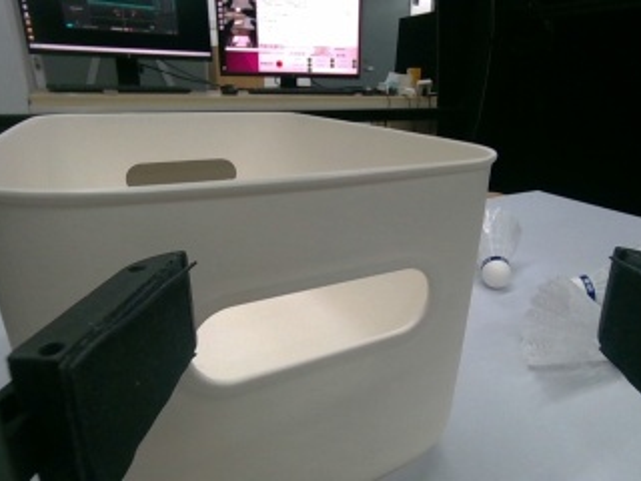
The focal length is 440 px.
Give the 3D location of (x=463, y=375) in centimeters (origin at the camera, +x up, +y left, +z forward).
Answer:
(-8.7, -9.3, 27.3)

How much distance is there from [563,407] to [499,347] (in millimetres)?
63

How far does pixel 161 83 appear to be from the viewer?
1829 mm

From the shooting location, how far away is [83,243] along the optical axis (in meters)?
0.096

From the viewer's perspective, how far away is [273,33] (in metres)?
1.777

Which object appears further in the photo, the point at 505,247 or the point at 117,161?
the point at 505,247

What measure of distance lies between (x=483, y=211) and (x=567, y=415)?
154 mm

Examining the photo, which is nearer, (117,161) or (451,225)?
(451,225)

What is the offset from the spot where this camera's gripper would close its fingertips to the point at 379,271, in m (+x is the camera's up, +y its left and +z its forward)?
(-0.004, -0.002, 0.037)

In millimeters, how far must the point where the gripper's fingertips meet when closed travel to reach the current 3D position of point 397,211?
35

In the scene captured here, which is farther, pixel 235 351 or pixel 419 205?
pixel 235 351

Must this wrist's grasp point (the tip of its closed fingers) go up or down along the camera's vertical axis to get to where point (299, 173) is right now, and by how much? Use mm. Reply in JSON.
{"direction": "up", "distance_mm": 60}

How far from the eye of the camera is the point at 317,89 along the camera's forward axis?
6.187 feet

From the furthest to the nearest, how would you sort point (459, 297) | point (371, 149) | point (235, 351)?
point (235, 351) > point (371, 149) > point (459, 297)

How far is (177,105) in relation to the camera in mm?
1367

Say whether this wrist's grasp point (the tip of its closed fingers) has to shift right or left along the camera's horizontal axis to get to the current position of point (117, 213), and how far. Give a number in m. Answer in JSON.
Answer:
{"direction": "left", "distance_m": 0.062}

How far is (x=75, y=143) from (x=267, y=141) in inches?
5.42

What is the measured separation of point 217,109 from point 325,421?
1.377m

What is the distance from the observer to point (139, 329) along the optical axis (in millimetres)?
71

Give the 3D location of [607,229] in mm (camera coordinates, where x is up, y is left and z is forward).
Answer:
(15, -381, 546)

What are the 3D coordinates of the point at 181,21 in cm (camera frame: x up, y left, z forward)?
(80.9, 51.0, 162.4)

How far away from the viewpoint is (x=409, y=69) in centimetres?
209.9

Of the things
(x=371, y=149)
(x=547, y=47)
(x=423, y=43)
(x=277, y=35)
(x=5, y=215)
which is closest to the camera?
(x=5, y=215)

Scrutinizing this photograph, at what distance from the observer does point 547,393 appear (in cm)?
25.5

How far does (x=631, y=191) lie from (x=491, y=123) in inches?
20.42

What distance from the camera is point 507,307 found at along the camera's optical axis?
0.357 metres

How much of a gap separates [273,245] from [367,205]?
1.26 inches
